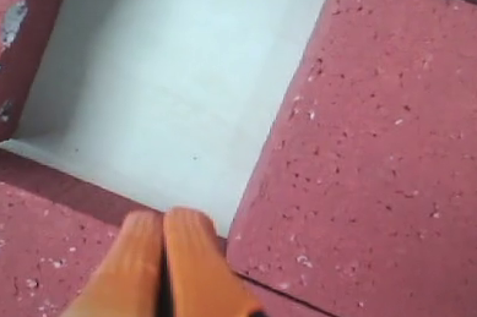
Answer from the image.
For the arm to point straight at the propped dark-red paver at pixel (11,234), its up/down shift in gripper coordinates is 0.06 metres down.
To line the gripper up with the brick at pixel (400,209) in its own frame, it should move 0.08 metres right and 0.04 metres down.
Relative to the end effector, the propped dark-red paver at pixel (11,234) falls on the left.
